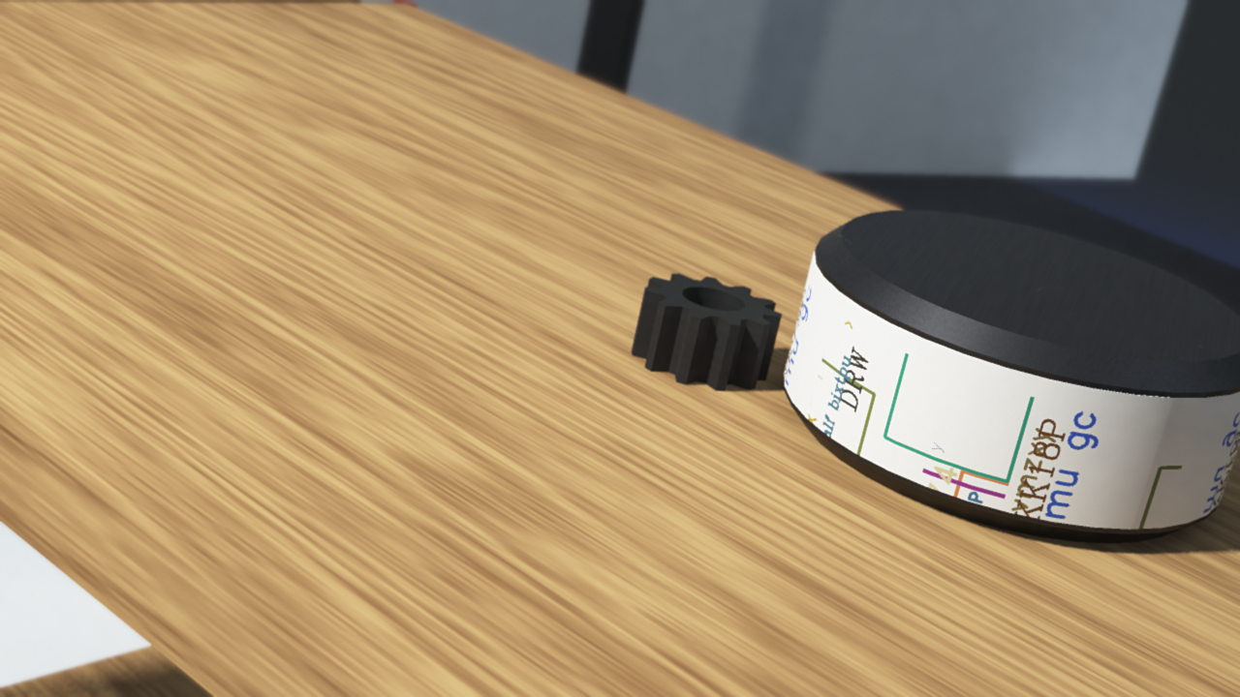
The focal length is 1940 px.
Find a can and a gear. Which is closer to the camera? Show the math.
Can: at (1017, 376), depth ≈ 32.5 cm
Gear: at (705, 332), depth ≈ 37.1 cm
Comparison: 32.5 < 37.1
Closer to the camera: can
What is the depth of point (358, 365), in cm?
34.9
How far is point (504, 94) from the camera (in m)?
0.564
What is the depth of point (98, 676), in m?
0.661
